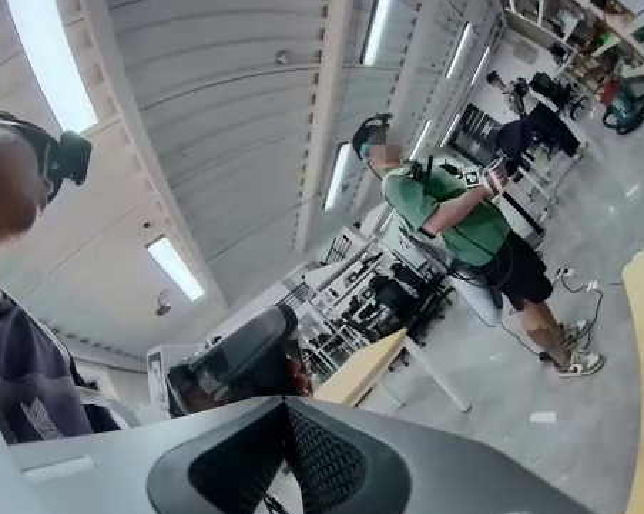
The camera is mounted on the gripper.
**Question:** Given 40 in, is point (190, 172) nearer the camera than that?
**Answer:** Nope.

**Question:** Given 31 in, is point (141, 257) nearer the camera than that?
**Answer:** Nope.

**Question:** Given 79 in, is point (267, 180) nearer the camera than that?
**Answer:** Nope.

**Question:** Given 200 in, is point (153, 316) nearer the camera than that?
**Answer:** Yep.

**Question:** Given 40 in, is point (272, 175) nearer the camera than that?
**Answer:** Nope.

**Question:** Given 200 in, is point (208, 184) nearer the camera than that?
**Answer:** Yep.

